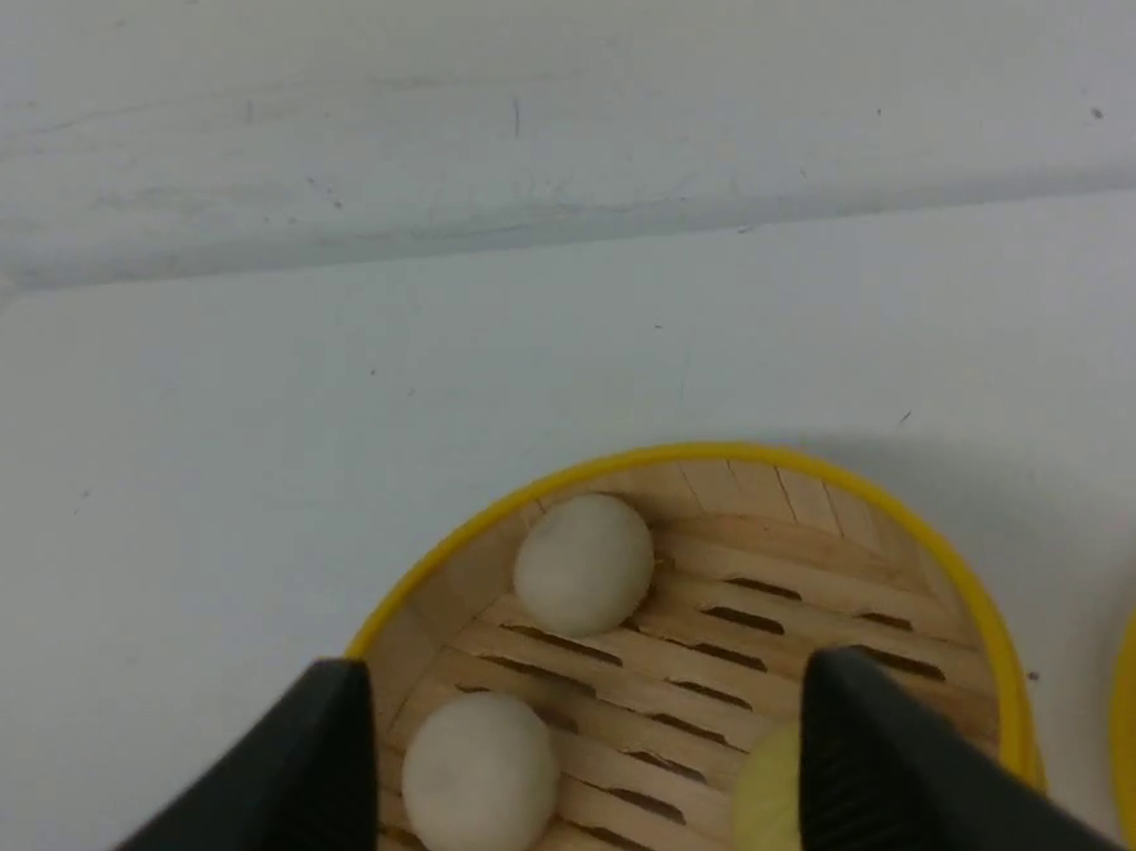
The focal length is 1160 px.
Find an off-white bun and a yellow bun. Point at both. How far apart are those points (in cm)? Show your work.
Off-white bun: at (478, 770), depth ~ 36.0 cm
Yellow bun: at (764, 789), depth ~ 32.2 cm
Offset across the image ~ 8.1 cm
Depth offset = 36.0 - 32.2 = 3.8 cm
Distance = sqrt(offset across the image**2 + depth offset**2) = sqrt(8.1**2 + 3.8**2) = 8.9 cm
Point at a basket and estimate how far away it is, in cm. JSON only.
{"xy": [799, 568], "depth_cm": 41.0}
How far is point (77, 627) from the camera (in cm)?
58.6
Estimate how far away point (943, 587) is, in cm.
35.3
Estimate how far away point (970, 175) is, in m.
0.547
